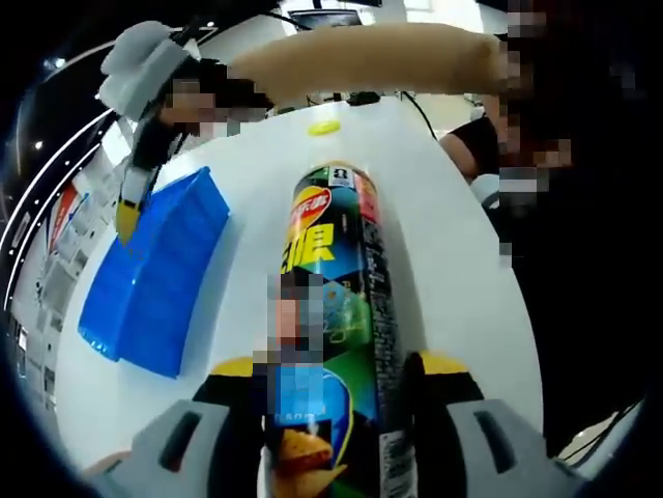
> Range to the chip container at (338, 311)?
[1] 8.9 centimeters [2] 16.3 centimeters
[1] 8.9 centimeters
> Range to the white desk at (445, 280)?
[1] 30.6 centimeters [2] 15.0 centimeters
[2] 15.0 centimeters
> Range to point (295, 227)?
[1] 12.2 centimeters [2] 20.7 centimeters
[1] 12.2 centimeters
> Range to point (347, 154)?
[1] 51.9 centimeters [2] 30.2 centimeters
[2] 30.2 centimeters
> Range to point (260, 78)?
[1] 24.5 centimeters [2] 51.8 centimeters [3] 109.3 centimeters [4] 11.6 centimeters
[4] 11.6 centimeters
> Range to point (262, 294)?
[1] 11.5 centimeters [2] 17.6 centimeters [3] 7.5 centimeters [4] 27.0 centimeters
[2] 17.6 centimeters
